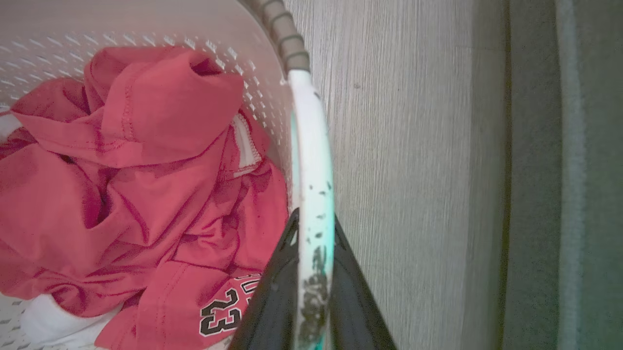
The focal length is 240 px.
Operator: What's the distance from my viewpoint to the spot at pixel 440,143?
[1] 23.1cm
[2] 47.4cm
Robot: [1] 23.1cm
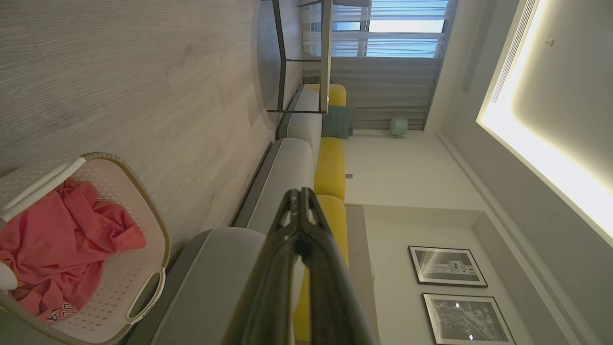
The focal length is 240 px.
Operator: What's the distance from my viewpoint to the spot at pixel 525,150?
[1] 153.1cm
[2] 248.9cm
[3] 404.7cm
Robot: [2] 248.9cm
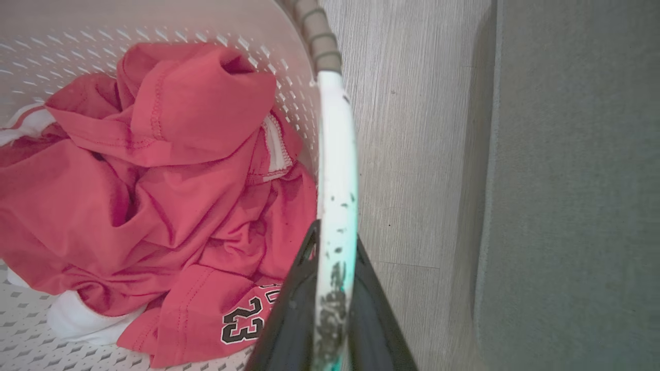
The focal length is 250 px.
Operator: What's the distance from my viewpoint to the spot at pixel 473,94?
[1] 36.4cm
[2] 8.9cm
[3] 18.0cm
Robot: [1] 36.4cm
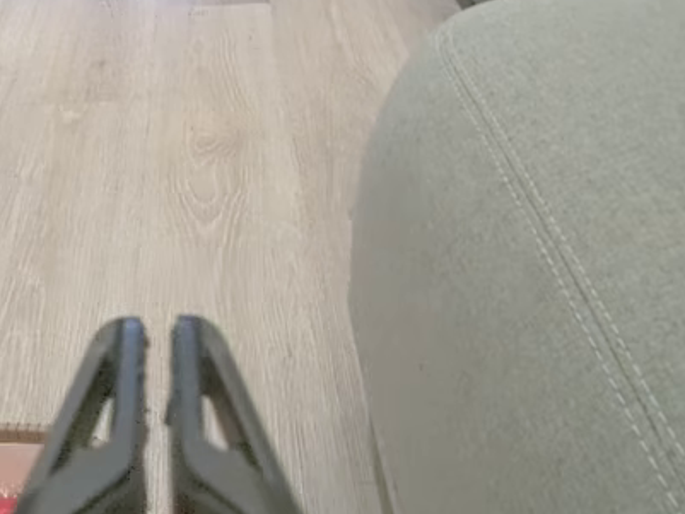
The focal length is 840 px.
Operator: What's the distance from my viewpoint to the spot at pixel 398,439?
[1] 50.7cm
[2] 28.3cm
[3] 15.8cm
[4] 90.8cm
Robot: [1] 50.7cm
